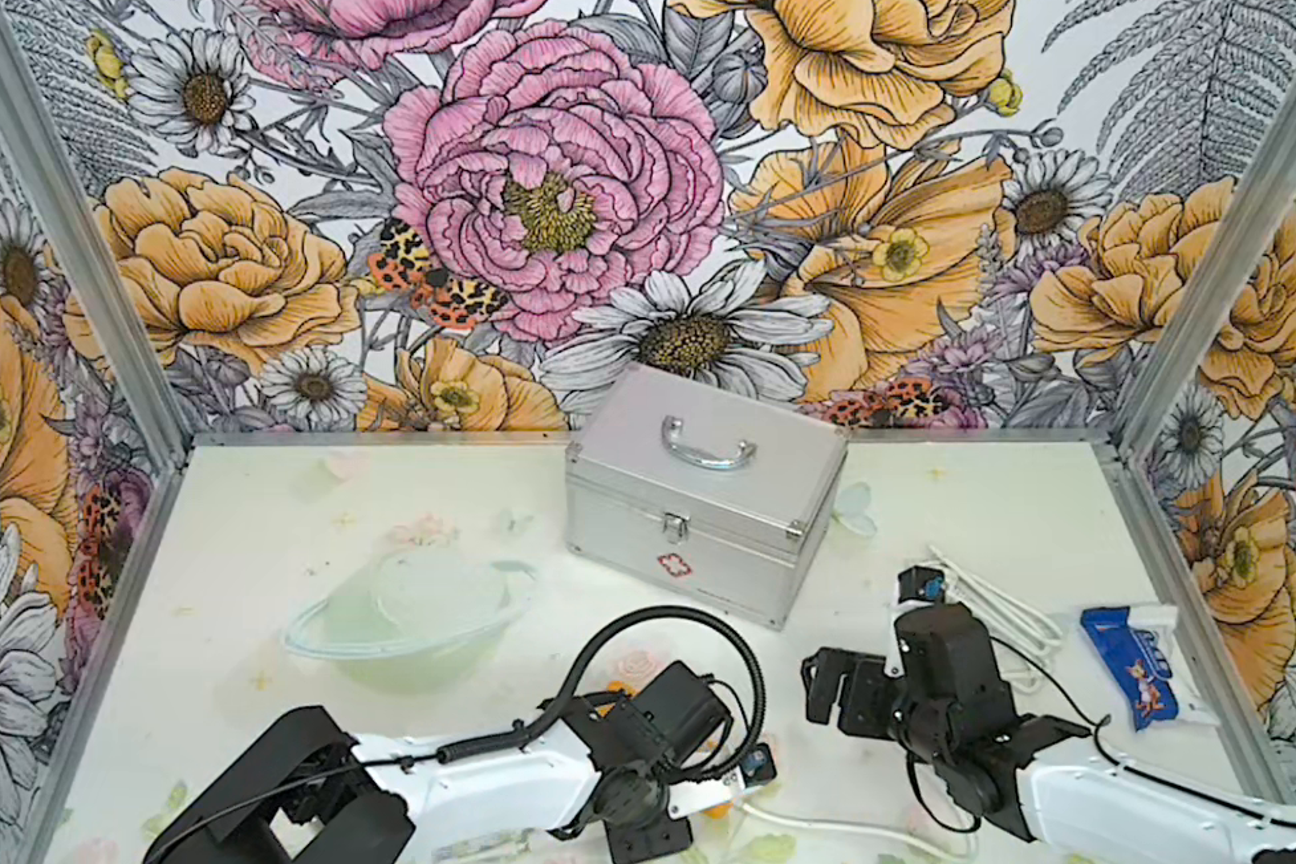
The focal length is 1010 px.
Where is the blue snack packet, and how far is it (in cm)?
(1138, 661), 100.0 cm
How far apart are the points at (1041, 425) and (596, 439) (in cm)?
62.4
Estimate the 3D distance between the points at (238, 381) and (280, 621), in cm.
33.0
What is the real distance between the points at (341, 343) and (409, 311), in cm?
9.7
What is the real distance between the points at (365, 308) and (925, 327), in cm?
63.6
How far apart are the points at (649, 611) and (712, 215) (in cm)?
47.1
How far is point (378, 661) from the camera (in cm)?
105.2
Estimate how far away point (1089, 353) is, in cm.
119.4
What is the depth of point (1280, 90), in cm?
94.5
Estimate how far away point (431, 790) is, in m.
0.528
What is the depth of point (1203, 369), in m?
1.140
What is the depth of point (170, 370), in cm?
120.2
